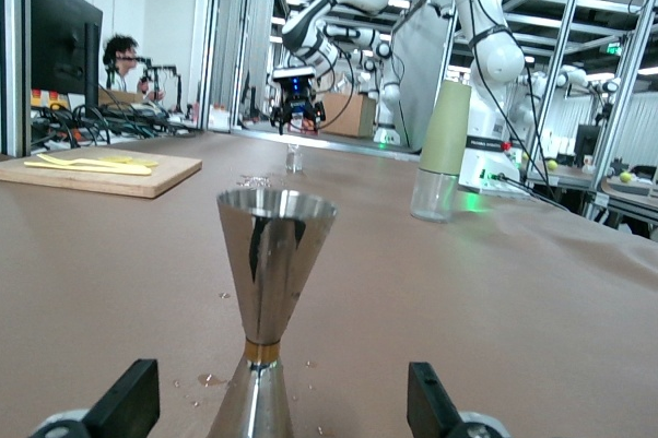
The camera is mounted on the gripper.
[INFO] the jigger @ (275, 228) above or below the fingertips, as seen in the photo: above
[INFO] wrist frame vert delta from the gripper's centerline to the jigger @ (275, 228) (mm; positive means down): -57
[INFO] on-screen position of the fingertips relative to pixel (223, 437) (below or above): above
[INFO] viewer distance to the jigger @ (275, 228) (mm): 145
